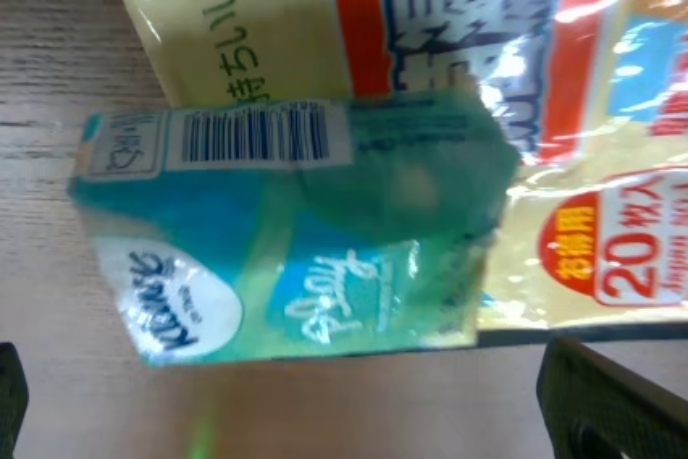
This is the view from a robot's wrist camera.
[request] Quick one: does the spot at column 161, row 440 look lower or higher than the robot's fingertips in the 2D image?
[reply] The spot at column 161, row 440 is lower in the 2D image.
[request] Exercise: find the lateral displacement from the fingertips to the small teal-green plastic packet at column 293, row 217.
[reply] 0.2 cm right.
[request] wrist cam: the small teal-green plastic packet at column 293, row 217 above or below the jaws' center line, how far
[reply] 3.0 cm up in the tool frame.
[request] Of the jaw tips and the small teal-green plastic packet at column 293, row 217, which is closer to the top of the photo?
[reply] The small teal-green plastic packet at column 293, row 217 is closer to the top edge than the jaw tips.
